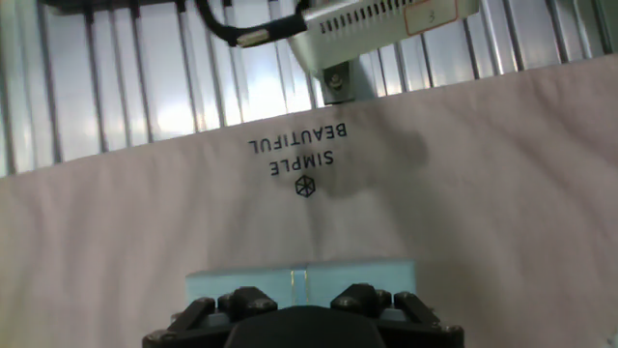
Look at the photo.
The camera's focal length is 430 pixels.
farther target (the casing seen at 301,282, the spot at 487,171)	the spot at 487,171
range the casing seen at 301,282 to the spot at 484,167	19.7 centimetres
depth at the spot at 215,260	36.6 centimetres
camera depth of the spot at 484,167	37.4 centimetres
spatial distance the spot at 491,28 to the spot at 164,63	29.6 centimetres
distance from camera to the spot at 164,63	39.2 centimetres
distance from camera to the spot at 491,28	39.6 centimetres
